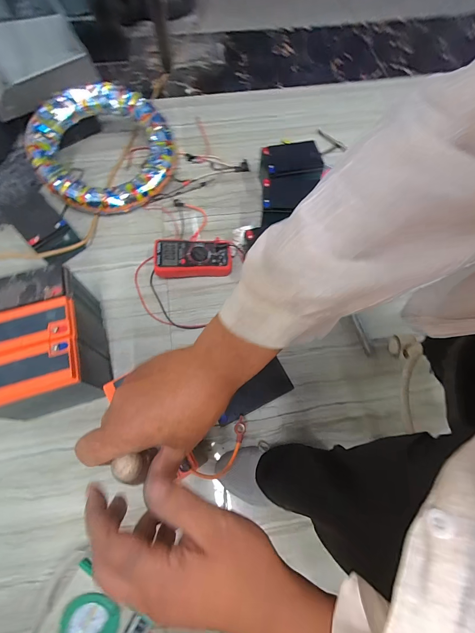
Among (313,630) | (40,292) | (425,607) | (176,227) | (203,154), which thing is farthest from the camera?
(203,154)

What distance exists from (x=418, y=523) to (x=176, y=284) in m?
0.68

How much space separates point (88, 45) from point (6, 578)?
1.56 meters

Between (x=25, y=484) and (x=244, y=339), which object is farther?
(x=25, y=484)

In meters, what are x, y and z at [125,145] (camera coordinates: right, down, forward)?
(-0.373, -0.566, 0.961)

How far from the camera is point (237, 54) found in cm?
117.5

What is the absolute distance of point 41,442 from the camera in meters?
0.60

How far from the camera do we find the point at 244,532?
200mm

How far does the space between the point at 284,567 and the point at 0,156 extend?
1.17 m

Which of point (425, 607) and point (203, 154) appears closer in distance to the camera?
point (425, 607)

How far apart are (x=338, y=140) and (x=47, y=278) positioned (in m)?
0.94

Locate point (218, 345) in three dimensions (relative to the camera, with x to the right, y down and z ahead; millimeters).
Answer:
(-14, 22, 220)

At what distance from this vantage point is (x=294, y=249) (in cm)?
20.4

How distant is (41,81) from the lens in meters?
0.81

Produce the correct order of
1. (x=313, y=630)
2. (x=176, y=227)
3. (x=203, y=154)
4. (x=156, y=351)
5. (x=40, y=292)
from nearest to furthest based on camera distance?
1. (x=313, y=630)
2. (x=40, y=292)
3. (x=156, y=351)
4. (x=176, y=227)
5. (x=203, y=154)

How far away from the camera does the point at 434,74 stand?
1100 millimetres

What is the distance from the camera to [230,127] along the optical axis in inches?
39.44

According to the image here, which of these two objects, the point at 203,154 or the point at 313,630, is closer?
the point at 313,630

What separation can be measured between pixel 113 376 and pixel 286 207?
1.887 ft

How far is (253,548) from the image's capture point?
0.639ft

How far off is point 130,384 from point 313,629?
19.9 cm

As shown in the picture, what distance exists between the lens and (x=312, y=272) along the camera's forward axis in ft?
0.64

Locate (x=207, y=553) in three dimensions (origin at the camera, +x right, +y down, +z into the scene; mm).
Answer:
(-19, 149, 182)
